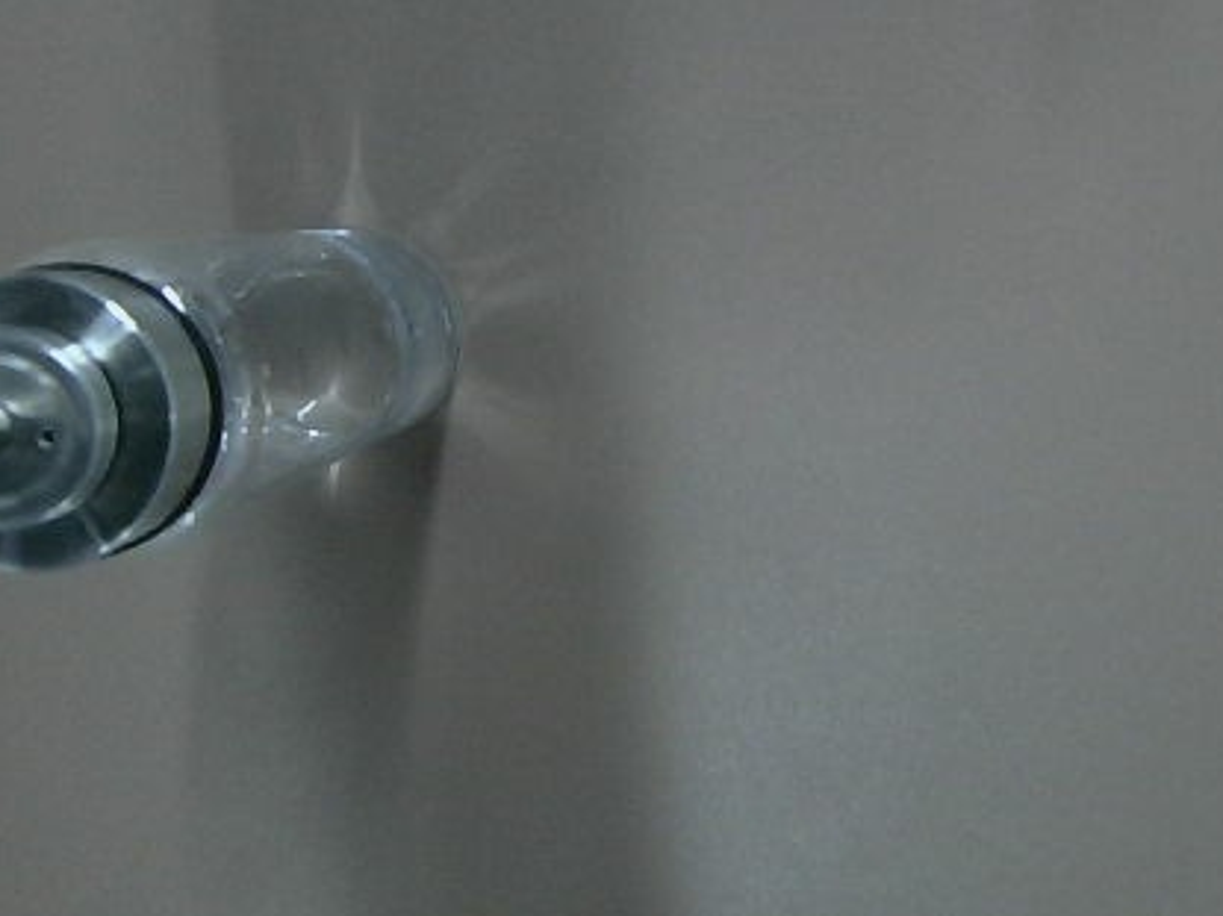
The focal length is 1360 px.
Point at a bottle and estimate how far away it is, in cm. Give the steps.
Location: (172, 402)
Endpoints: (116, 252), (185, 527)
Span in the image = sqrt((185 - 116)^2 + (527 - 252)^2) = 284 px
Physical span: about 5.0 cm
Depth = focal length * physical span / span in the image = 1360 * 5.0 / 284 = 23.9 cm
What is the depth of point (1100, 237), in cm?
38.9
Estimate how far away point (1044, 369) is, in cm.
39.1
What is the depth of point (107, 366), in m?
0.226
